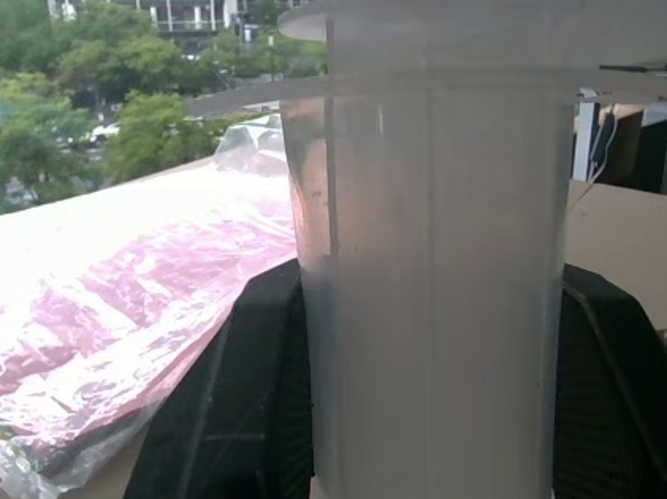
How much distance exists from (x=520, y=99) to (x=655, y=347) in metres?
0.031

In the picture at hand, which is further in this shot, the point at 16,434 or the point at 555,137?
the point at 16,434

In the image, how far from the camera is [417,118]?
0.068 metres

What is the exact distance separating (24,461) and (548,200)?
0.262 metres

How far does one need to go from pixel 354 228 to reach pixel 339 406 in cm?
2.4

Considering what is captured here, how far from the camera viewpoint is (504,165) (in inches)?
2.73

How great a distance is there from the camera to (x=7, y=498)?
0.877 ft

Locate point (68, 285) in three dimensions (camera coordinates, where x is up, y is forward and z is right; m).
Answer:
(-0.022, 0.400, -0.164)

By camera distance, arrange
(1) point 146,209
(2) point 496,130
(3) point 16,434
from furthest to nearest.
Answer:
(1) point 146,209 → (3) point 16,434 → (2) point 496,130

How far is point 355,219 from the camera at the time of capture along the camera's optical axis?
7.4cm

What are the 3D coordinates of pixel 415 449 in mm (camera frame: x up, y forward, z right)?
(-25, 79, 10)

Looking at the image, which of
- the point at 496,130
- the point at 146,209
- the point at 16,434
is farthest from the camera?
the point at 146,209

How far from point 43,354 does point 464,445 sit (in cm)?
30.6

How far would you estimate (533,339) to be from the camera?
76 millimetres

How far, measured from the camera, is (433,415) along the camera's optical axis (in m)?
0.077

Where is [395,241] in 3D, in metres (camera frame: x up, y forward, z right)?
(0.001, 0.073, 0.007)

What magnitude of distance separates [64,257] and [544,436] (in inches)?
16.25

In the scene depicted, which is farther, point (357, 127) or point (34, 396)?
point (34, 396)

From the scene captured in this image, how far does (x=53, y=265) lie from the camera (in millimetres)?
426

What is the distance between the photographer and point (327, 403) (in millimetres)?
84

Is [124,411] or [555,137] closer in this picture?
[555,137]

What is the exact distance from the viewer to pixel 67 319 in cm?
36.4

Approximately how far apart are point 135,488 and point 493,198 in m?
0.048
